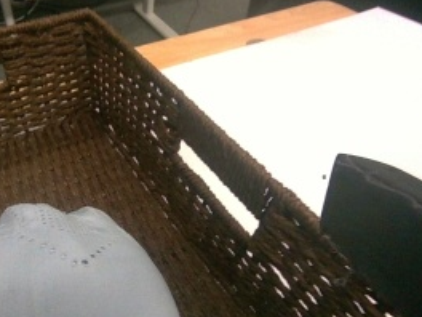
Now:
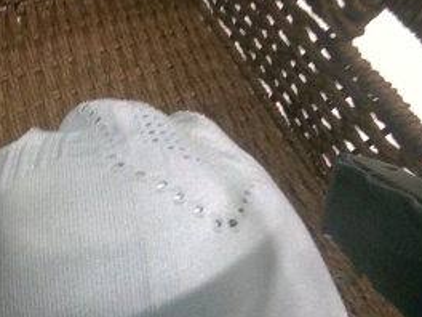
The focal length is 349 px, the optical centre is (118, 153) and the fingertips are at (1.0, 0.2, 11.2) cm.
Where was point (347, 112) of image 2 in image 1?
[187, 195]
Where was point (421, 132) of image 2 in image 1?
[215, 201]
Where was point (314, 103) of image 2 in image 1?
[173, 192]
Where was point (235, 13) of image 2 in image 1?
[128, 139]
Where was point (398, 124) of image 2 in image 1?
[205, 198]
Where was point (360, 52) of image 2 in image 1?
[182, 159]
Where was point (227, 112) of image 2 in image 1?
[127, 205]
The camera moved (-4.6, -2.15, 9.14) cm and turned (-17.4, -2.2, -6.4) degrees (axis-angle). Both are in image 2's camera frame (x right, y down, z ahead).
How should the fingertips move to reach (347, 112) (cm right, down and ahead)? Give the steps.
Match in image 1: (187, 195)
Lens distortion: small
Corrected for the turn = (187, 195) rotated by (17.4, 2.2, 6.4) degrees = (202, 97)
Parallax in x = 202 − 347 = -145 px
Pixels from centre = 202 − 118 = 84 px
Depth = (focal length × move right − pixels from centre × move ahead) ÷ parallax = (349 × (-4.6) − 84 × 9.14) ÷ (-145) = (-1605.4 − 767.76) ÷ (-145) = -2373.16 ÷ (-145) = 16.4 cm
Right of the camera = (x − centre x) × depth ÷ focal length = (347 − 118) × 16.4 ÷ 349 = 10.8 cm
Down from the camera = (y − centre y) × depth ÷ focal length = (112 − 153) × 16.4 ÷ 349 = -1.9 cm
From the fingertips = (right, down, depth) − fingertips = (10.8, -1.9, 16.4) − (1.0, 0.2, 11.2) = (9.8, -2.1, 5.2) cm
Between the fingers? no
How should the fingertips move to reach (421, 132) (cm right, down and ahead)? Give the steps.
Match in image 1: (215, 201)
Lens distortion: small
Corrected for the turn = (215, 201) rotated by (17.4, 2.2, 6.4) degrees = (230, 106)
Parallax in x = 230 − 421 = -191 px
Pixels from centre = 230 − 118 = 112 px
Depth = (focal length × move right − pixels from centre × move ahead) ÷ parallax = (349 × (-4.6) − 112 × 9.14) ÷ (-191) = (-1605.4 − 1023.68) ÷ (-191) = -2629.08 ÷ (-191) = 13.8 cm
Right of the camera = (x − centre x) × depth ÷ focal length = (421 − 118) × 13.8 ÷ 349 = 12.0 cm
Down from the camera = (y − centre y) × depth ÷ focal length = (132 − 153) × 13.8 ÷ 349 = -0.8 cm
From the fingertips = (right, down, depth) − fingertips = (12.0, -0.8, 13.8) − (1.0, 0.2, 11.2) = (11.0, -1.0, 2.6) cm
Between the fingers? no
